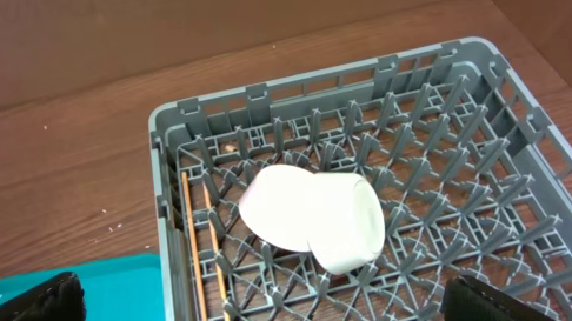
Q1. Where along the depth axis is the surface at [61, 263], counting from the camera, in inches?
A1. About 19.9 in

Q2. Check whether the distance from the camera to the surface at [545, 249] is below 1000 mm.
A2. Yes

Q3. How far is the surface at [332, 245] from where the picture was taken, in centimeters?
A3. About 39.8 cm

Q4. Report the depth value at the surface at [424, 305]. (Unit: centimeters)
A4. About 46.5 cm

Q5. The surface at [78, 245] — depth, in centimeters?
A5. About 51.9 cm

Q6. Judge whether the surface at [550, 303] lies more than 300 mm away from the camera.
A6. Yes

